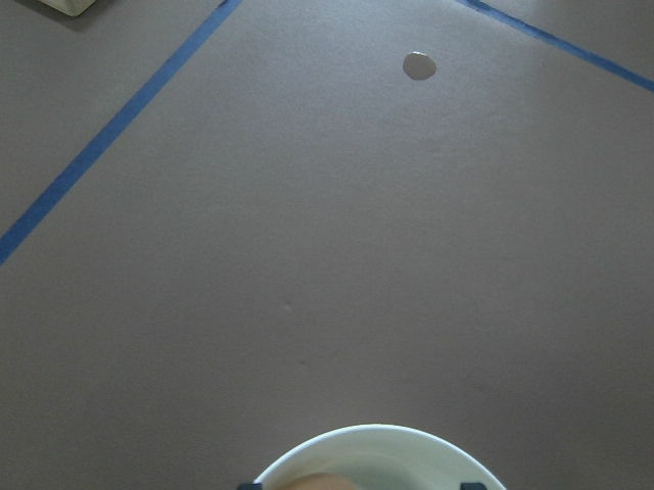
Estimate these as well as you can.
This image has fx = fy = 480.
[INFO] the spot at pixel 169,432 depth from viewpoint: 8.2 in
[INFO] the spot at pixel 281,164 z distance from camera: 10.6 in
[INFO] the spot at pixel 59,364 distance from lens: 8.4 in
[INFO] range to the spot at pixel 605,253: 10.6 in
